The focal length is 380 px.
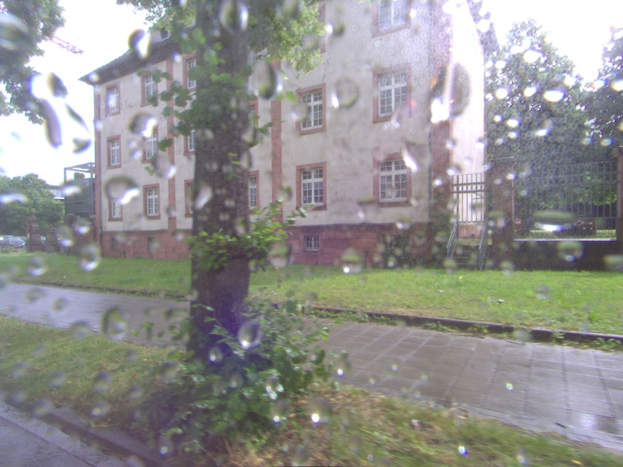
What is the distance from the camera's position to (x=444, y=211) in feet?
46.4

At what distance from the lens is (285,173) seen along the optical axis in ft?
58.6

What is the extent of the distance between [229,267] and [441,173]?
41.4 feet

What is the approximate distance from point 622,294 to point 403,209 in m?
8.56

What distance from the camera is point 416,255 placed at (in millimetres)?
14661

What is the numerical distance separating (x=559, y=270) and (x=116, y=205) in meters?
24.8

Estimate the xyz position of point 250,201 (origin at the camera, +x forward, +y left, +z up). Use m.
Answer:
(3.22, 0.51, 0.26)

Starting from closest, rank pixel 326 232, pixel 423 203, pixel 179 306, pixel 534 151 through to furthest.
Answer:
pixel 179 306, pixel 423 203, pixel 326 232, pixel 534 151

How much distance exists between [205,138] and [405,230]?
41.5 ft

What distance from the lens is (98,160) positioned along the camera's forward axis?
26077 mm

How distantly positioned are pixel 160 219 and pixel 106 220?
18.2 ft

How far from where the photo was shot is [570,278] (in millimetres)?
9361

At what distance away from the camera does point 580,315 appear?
5.58 metres

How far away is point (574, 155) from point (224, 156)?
98.4 ft

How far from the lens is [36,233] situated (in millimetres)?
31015

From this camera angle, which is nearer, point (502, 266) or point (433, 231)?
point (502, 266)

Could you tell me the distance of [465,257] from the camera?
13.4 meters

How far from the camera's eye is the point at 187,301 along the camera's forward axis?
8175 millimetres

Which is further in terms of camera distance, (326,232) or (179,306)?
(326,232)

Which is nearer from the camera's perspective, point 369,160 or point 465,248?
point 465,248

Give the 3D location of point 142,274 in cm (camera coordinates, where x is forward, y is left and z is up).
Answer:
(1225, 543, -128)

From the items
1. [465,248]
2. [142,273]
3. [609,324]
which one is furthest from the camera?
[465,248]

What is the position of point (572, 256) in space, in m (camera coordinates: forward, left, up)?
(12.02, -8.23, -0.70)
